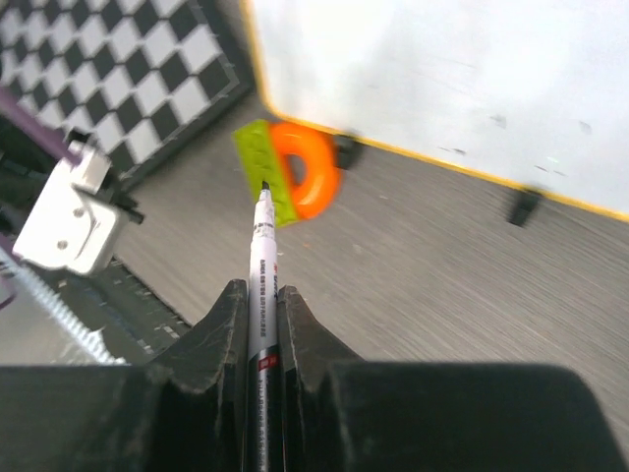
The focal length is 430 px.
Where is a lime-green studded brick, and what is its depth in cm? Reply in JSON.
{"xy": [253, 143], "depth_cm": 38.4}
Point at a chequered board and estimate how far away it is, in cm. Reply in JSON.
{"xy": [126, 69], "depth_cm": 45.7}
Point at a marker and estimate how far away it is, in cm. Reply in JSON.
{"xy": [264, 432], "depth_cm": 10.2}
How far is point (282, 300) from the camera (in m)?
0.124
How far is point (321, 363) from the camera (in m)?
0.079
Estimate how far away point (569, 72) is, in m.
0.223
